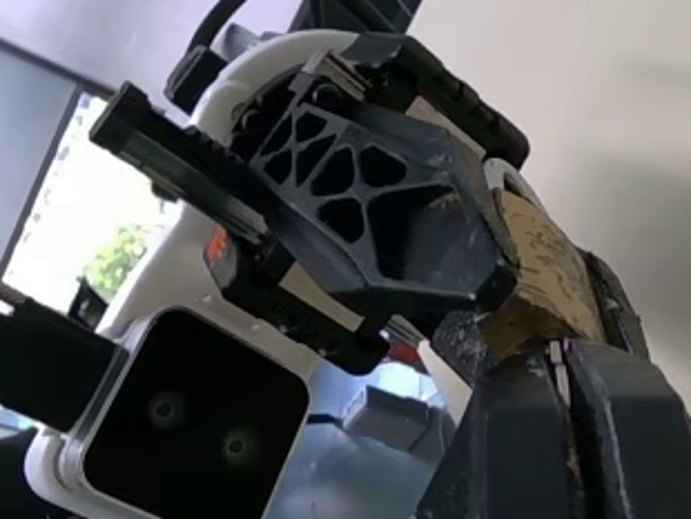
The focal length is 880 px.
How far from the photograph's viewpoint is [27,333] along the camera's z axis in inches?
7.30

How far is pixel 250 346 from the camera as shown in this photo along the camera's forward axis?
0.637ft

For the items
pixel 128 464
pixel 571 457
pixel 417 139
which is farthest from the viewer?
pixel 128 464

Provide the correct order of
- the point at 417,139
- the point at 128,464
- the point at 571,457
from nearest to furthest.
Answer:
the point at 571,457
the point at 417,139
the point at 128,464

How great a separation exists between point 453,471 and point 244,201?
96 millimetres

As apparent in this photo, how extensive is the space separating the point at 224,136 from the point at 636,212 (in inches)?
7.86

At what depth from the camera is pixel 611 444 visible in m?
0.068

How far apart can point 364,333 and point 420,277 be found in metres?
0.078

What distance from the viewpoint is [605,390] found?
74 mm

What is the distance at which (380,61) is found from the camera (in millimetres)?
162

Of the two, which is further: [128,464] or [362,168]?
[128,464]

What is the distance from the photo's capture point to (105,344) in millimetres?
193

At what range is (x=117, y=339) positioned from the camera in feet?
0.642

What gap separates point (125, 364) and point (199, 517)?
0.036m

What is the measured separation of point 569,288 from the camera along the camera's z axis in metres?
0.105

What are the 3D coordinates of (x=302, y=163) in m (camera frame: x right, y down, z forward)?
(-0.006, -0.015, 0.141)

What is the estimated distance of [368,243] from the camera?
112 millimetres

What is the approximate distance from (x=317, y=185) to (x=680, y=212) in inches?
8.31

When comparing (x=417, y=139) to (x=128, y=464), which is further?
(x=128, y=464)

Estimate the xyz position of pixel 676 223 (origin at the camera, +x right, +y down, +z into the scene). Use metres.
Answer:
(0.118, -0.013, 0.302)

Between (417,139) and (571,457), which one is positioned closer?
(571,457)

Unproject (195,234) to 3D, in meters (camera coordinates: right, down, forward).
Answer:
(-0.031, -0.005, 0.196)

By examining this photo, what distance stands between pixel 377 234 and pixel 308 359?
94mm
